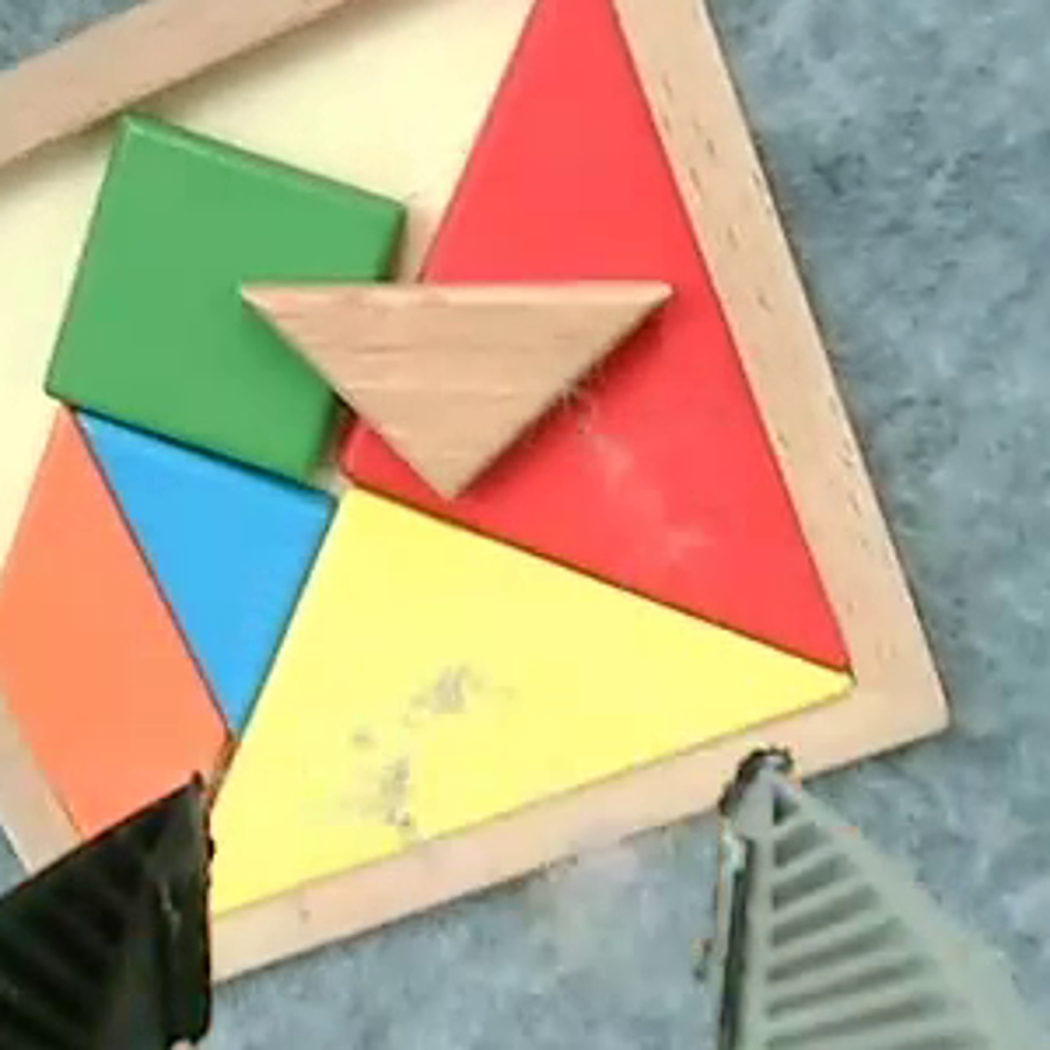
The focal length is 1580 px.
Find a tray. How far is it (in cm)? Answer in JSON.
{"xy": [736, 253], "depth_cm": 18.2}
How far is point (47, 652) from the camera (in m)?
0.205
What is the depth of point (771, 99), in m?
0.185
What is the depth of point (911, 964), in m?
0.101
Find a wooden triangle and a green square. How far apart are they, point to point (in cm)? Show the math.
Wooden triangle: pixel (456, 369), depth ≈ 18.0 cm
Green square: pixel (222, 288), depth ≈ 18.8 cm
Gap across the image ≈ 2.9 cm
Depth gap = 18.8 - 18.0 = 0.8 cm
Distance = sqrt(gap across the image^2 + depth gap^2) = sqrt(2.9^2 + 0.8^2) = 3.0 cm
